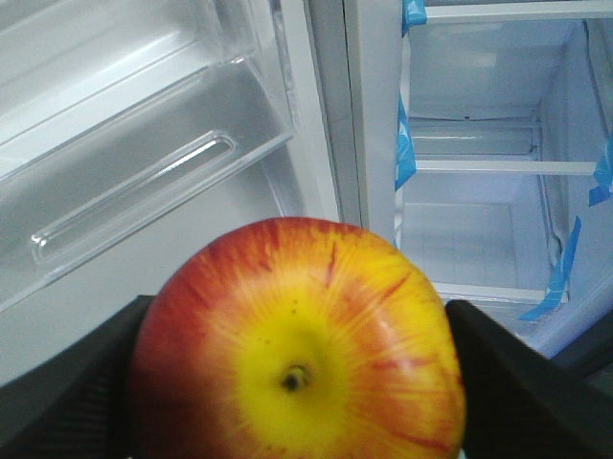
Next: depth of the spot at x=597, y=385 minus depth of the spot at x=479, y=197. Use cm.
About -27 centimetres

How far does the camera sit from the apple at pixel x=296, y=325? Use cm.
About 9 centimetres

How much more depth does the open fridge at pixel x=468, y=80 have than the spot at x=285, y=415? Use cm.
About 86 centimetres

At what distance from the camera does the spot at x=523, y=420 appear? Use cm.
About 8 centimetres

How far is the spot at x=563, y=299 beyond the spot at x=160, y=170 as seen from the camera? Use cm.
About 62 centimetres

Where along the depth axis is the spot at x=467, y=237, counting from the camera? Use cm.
About 110 centimetres

